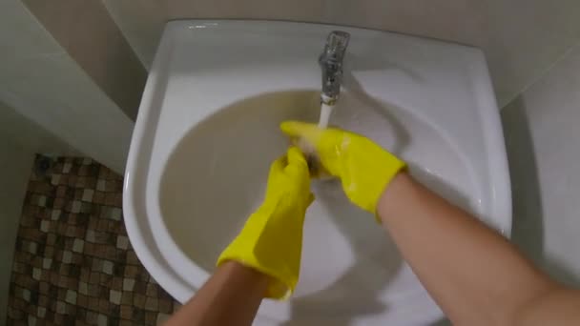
**Question:** Using depth, how far is the chrome faucet at x=333, y=65 from the yellow rubber glove at x=277, y=227?
a. 0.489 m b. 0.263 m c. 0.141 m
**Answer:** b. 0.263 m

